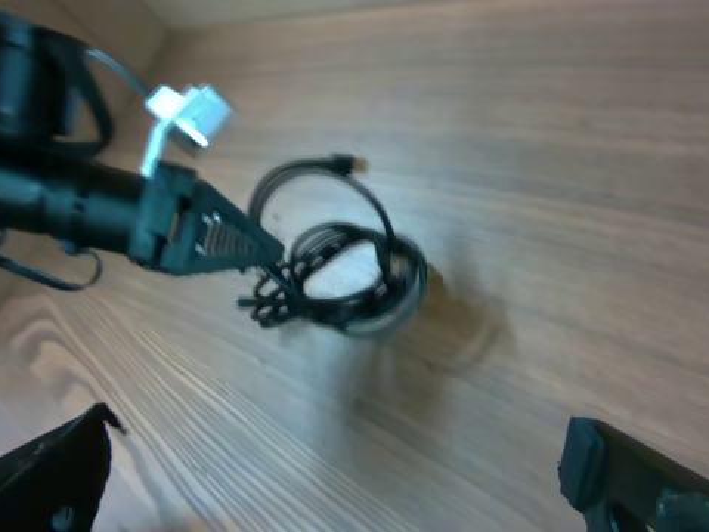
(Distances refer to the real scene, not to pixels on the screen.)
Input: Measure how far the spot at (337, 501) and the spot at (417, 349) are from each other. Answer in a sentence.
Output: The distance is about 14.0 cm.
Input: Next, the distance between the spot at (564, 27) and the spot at (262, 259). Tell me briefly.
Output: approx 37.2 cm
Input: What is the depth value of the spot at (643, 269)? Answer in a sentence.
Output: The camera is 34.6 cm from the spot at (643, 269).
Input: Please report the distance between the lens and the spot at (588, 111). Answer in a sentence.
Output: The depth is 41.8 cm.
Input: Given 82 cm, is the spot at (564, 27) nearer the camera than that? Write 1 for yes and 0 for no.
Output: 1
Input: Tell me the distance from the viewpoint to the spot at (262, 259). Tell me briefly.
Output: Roughly 35.1 cm.
